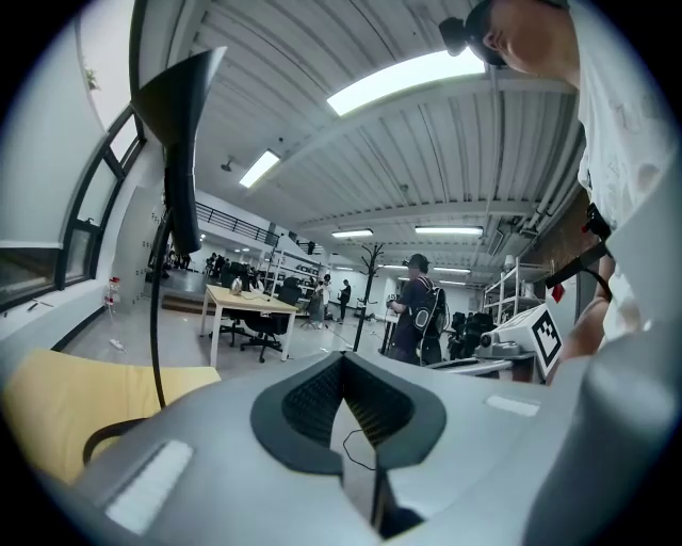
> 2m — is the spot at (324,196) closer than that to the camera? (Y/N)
N
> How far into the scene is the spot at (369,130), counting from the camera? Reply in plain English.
Close to 1.46m.
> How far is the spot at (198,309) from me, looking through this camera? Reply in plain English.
It's roughly 2.56m from the lens.
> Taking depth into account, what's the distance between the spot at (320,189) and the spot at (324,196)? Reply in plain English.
Estimated: 0.25m.
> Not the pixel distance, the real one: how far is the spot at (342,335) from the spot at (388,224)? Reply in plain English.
That's roughly 2.96m.
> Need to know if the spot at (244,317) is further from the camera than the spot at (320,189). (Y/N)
N
